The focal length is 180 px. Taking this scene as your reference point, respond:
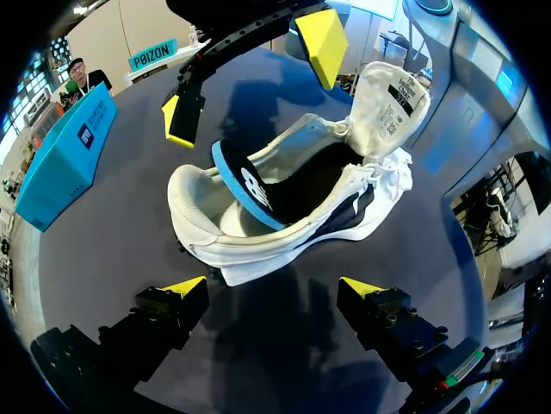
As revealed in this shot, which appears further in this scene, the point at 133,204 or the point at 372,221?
the point at 133,204

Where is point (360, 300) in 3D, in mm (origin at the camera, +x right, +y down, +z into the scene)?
(41, 42, 72)

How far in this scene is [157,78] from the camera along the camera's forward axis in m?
0.47

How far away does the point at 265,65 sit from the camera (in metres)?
0.46

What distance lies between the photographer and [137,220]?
0.20 metres

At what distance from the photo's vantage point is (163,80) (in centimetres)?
44.5

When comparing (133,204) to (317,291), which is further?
(133,204)

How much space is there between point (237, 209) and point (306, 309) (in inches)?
4.83

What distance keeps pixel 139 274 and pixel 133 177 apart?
0.17 m

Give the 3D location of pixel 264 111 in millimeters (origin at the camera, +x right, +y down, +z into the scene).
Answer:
(-18, -191, 314)

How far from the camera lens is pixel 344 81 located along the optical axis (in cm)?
192.0

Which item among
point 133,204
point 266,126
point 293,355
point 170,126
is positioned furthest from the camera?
point 266,126

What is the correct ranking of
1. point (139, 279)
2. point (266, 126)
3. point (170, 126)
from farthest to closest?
point (266, 126) > point (139, 279) > point (170, 126)

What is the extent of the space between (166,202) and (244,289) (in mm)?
156

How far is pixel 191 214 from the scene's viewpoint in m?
0.10

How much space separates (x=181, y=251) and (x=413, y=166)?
1.340 ft

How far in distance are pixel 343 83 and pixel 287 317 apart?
8.981 ft

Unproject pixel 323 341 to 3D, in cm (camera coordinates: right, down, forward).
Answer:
(5.2, 13.6, 14.9)

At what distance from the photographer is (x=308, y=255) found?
193 mm

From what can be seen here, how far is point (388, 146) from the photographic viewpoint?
0.11 meters

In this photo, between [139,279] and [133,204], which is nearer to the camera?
[139,279]

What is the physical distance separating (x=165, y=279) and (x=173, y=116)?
17.2 cm

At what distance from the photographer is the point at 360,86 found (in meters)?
0.12
